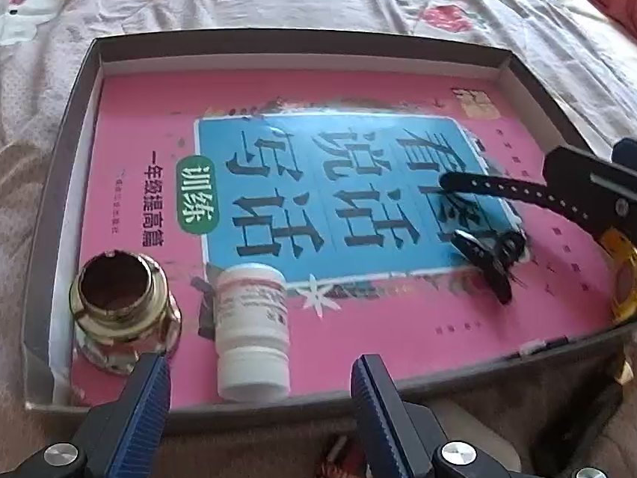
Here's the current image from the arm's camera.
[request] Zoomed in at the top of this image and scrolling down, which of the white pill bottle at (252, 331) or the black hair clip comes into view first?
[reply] The black hair clip
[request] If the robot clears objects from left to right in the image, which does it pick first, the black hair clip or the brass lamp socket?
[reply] The brass lamp socket
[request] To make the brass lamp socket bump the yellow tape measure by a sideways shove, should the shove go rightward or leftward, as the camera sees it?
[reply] Rightward
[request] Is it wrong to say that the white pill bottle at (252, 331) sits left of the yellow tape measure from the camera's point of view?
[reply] No
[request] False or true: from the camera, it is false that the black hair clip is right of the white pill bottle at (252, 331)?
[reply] False
